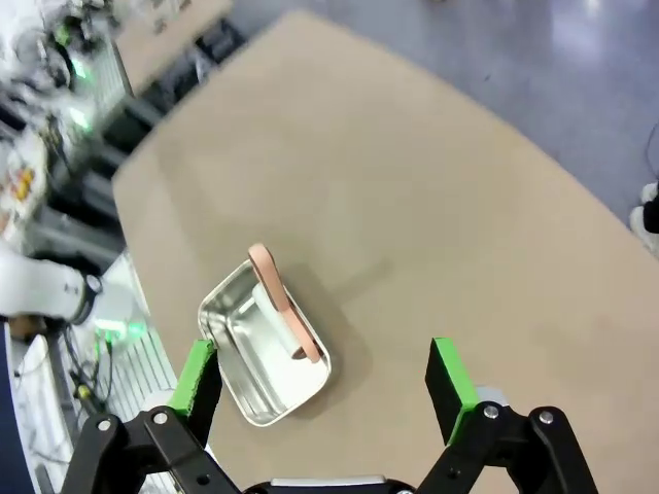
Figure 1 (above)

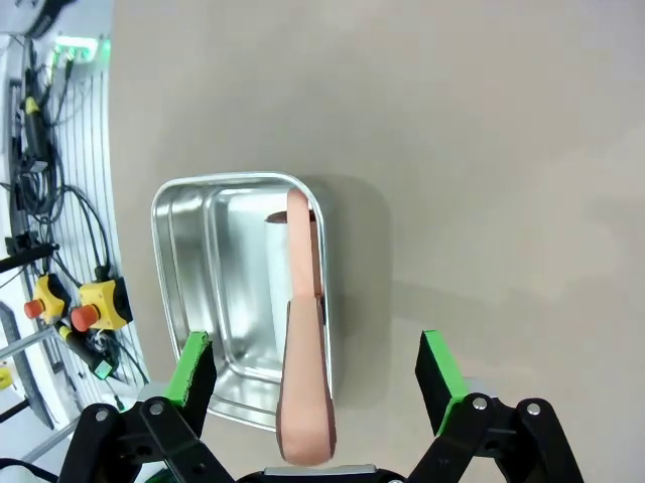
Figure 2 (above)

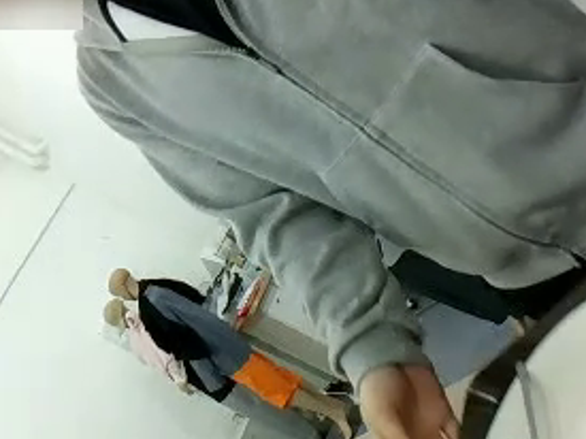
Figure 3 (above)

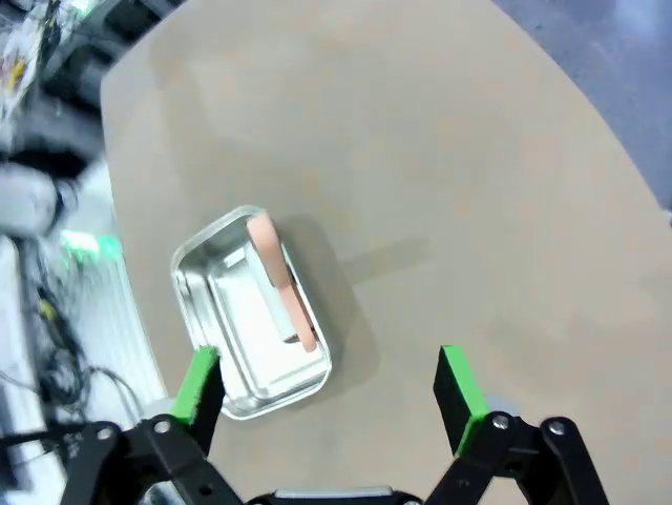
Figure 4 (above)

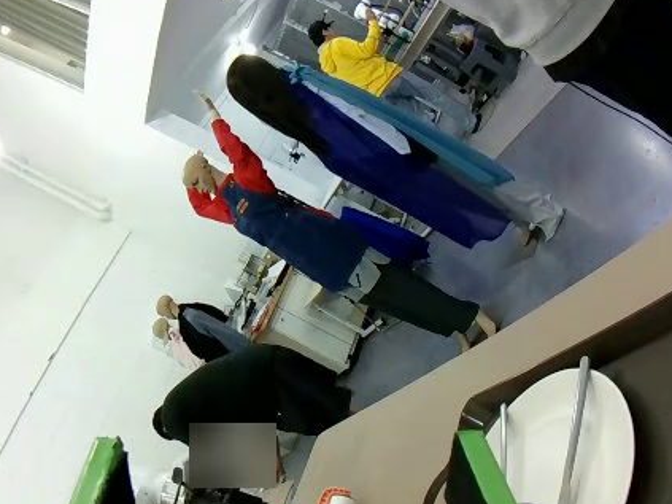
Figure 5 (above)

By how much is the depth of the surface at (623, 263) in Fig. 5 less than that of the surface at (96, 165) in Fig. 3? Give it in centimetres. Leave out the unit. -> 487.1
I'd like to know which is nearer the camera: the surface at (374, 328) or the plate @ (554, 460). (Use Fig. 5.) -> plate @ (554, 460)
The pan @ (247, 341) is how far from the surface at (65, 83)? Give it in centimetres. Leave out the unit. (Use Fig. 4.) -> 179.4
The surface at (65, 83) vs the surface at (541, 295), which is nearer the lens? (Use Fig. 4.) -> surface at (541, 295)
